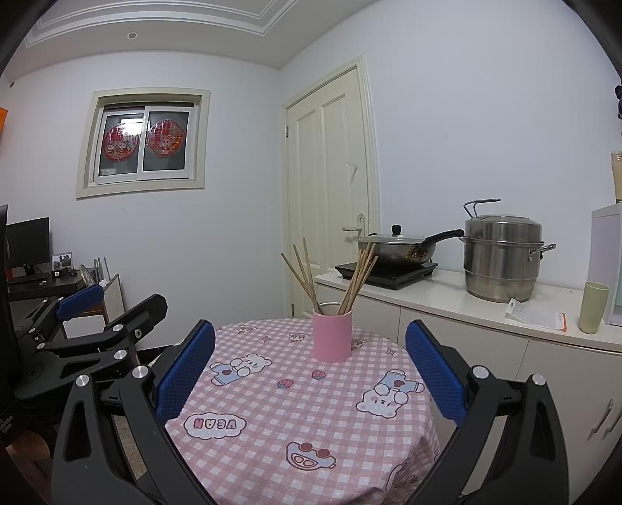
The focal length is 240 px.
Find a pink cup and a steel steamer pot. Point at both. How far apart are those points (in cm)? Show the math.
Pink cup: pixel (331, 330), depth: about 44.4 cm
Steel steamer pot: pixel (504, 248), depth: about 49.6 cm
Gap across the image: about 51.2 cm
Depth gap = 49.6 - 44.4 = 5.2 cm
Distance = sqrt(gap across the image^2 + depth gap^2) = sqrt(51.2^2 + 5.2^2) = 51.5 cm
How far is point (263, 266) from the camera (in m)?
1.978
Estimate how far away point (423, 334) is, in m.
0.100
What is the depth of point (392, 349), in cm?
48.3
